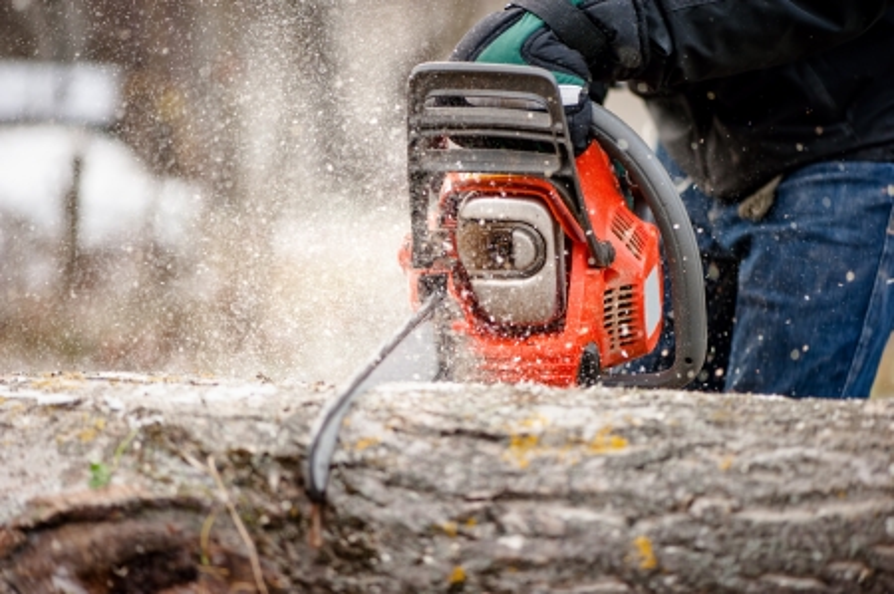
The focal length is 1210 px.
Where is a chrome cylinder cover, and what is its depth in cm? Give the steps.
Location: (513, 259)
Endpoints: (485, 197), (541, 322)
Size in the image = sqrt((541 - 485)**2 + (322 - 197)**2) = 137 px
True size ~ 10.1 cm
Distance from the camera = focal length * true size / size in the image = 1210 * 10.1 / 137 = 89.2 cm
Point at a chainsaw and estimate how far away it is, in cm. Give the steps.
Location: (529, 249)
Endpoints: (318, 503), (596, 106)
Size in the image = sqrt((596 - 318)**2 + (503 - 106)**2) = 485 px
True size ~ 36.0 cm
Distance from the camera = focal length * true size / size in the image = 1210 * 36.0 / 485 = 89.8 cm
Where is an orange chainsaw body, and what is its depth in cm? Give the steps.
Location: (589, 289)
Endpoints: (404, 269), (662, 289)
Size in the image = sqrt((662 - 404)**2 + (289 - 269)**2) = 259 px
True size ~ 19.4 cm
Distance from the camera = focal length * true size / size in the image = 1210 * 19.4 / 259 = 90.6 cm
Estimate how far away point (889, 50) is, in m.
0.929
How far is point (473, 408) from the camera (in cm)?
70.8
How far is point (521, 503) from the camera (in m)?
0.669
